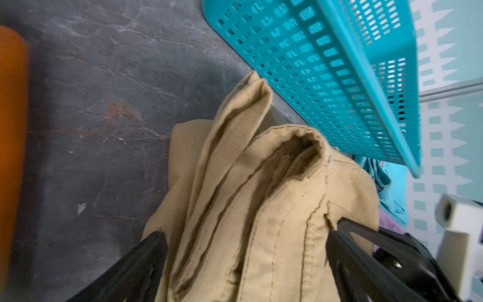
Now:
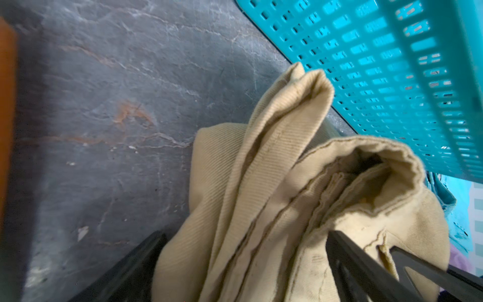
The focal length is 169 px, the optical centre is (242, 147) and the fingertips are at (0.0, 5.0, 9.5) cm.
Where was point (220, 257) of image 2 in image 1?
[193, 215]
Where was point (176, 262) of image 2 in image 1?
[161, 224]
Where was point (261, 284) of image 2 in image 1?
[227, 240]
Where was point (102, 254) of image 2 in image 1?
[98, 225]
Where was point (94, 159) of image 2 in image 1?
[89, 148]
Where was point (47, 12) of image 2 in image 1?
[45, 28]
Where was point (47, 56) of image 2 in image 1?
[47, 64]
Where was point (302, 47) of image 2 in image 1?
[264, 58]
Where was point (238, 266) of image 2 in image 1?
[207, 223]
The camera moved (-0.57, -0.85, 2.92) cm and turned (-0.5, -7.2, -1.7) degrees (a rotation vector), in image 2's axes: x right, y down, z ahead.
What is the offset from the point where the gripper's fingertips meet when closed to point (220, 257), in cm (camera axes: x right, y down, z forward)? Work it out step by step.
Match in image 1: (193, 215)
Lens distortion: small
Without the rotation = (193, 215) rotated by (0.5, 7.2, 1.7) degrees = (214, 210)
Disparity in y = 210 - 257 = -47 px
Pixels from centre = 210 - 147 = 63 px
Depth = (focal length * move down - pixels from centre * move ahead) / disparity = (169 * (-0.85) - 63 * 2.92) / (-47) = (-143.65 - 183.96) / (-47) = -327.61 / (-47) = 7.0 cm
Right of the camera ~ -0.9 cm
Down from the camera ~ 4.3 cm
Offset = (right, down, depth) - fingertips = (-0.9, 4.3, 7.0) - (0.0, 5.0, 9.5) = (-0.9, -0.7, -2.5) cm
Between the fingers? no
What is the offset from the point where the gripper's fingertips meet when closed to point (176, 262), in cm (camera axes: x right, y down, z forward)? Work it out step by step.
Match in image 1: (161, 224)
Lens distortion: small
Without the rotation = (161, 224) rotated by (0.5, 7.2, 1.7) degrees = (184, 216)
Disparity in y = 216 - 262 = -46 px
Pixels from centre = 216 - 147 = 69 px
Depth = (focal length * move down - pixels from centre * move ahead) / disparity = (169 * (-0.85) - 69 * 2.92) / (-46) = (-143.65 - 201.48) / (-46) = -345.13 / (-46) = 7.5 cm
Right of the camera ~ -2.9 cm
Down from the camera ~ 4.8 cm
Offset = (right, down, depth) - fingertips = (-2.9, 4.8, 7.5) - (0.0, 5.0, 9.5) = (-2.9, -0.2, -2.0) cm
Between the fingers? maybe
